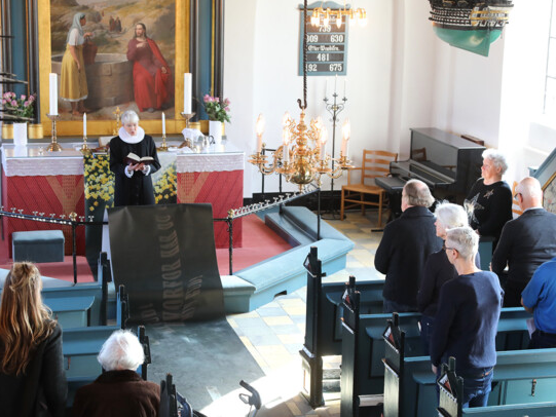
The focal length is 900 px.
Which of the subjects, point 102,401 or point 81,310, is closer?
point 102,401

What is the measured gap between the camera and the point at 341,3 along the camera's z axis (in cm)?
1313

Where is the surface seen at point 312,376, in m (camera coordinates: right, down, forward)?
(0.26, 1.27, 6.81)

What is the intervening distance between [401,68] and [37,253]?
6.40 m

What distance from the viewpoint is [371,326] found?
5.98m

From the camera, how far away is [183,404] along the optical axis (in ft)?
13.1

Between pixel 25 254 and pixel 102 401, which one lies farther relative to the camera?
pixel 25 254

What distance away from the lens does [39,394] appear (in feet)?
14.1

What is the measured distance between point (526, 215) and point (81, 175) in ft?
19.5

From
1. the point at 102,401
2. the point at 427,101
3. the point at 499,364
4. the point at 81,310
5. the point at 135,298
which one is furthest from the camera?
the point at 427,101

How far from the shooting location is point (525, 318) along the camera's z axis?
605cm

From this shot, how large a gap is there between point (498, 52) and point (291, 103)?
9.91ft

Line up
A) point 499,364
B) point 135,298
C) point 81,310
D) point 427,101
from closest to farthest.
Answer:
1. point 499,364
2. point 81,310
3. point 135,298
4. point 427,101

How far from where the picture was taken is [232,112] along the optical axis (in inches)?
498

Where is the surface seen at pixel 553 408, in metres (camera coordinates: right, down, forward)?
(1.36, 0.99, 4.48)

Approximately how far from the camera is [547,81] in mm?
11813

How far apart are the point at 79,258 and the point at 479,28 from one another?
6.16 m

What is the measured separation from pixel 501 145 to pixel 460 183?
761 millimetres

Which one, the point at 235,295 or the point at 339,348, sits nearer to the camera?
the point at 339,348

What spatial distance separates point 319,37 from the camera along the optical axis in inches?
512

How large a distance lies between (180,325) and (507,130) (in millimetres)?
5711

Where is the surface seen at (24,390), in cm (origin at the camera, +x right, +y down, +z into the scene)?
(-122, 88, 426)

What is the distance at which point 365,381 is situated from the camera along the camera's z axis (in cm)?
610
